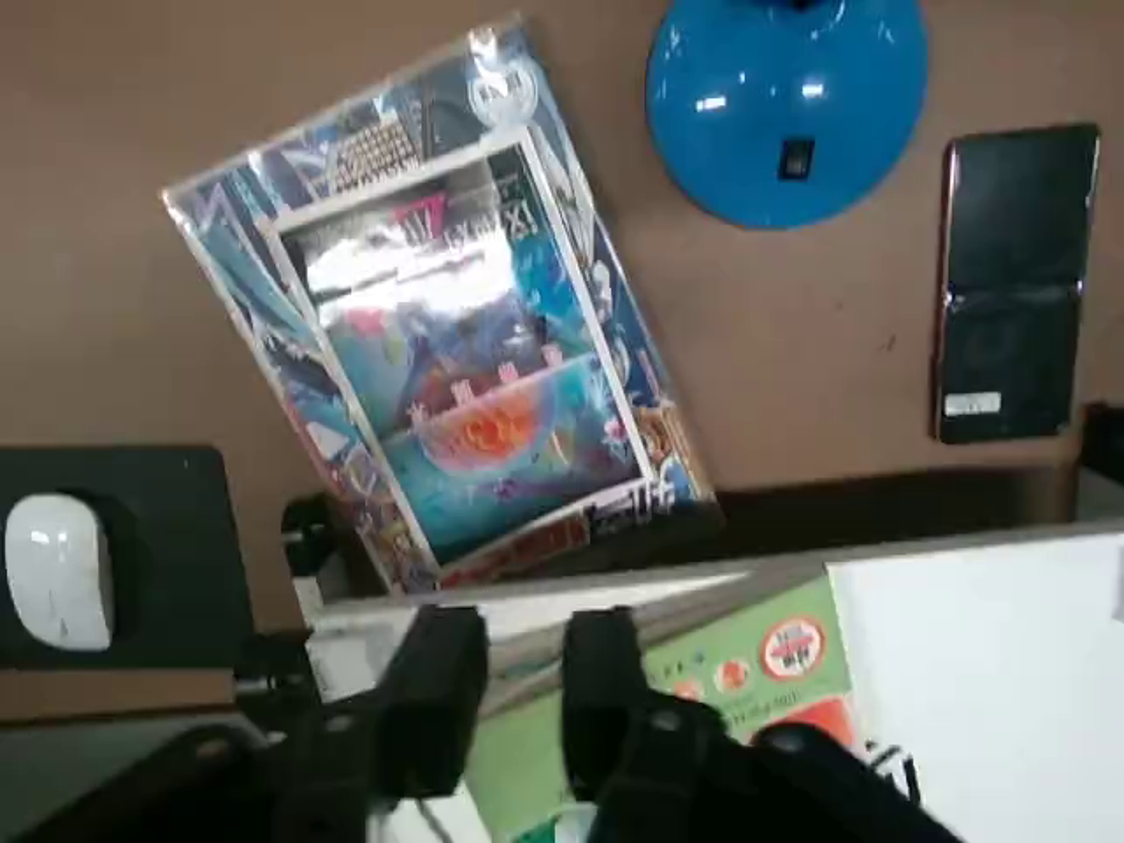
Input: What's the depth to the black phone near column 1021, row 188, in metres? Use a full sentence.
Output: The range from the camera to the black phone near column 1021, row 188 is 0.351 m.
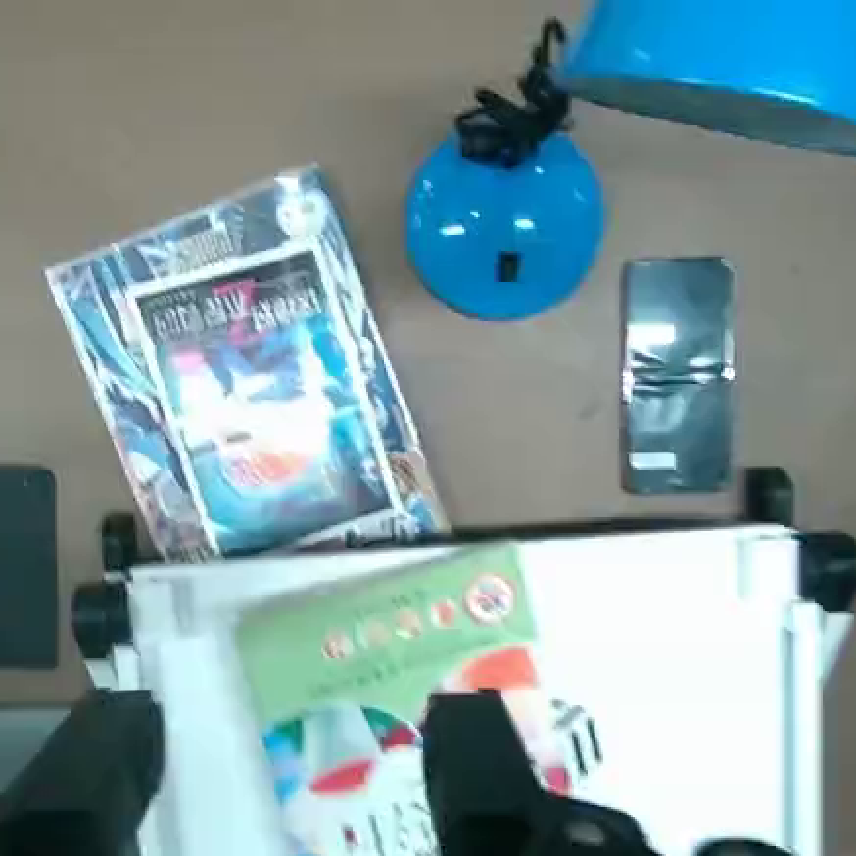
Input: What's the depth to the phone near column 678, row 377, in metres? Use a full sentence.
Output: The range from the camera to the phone near column 678, row 377 is 0.541 m.
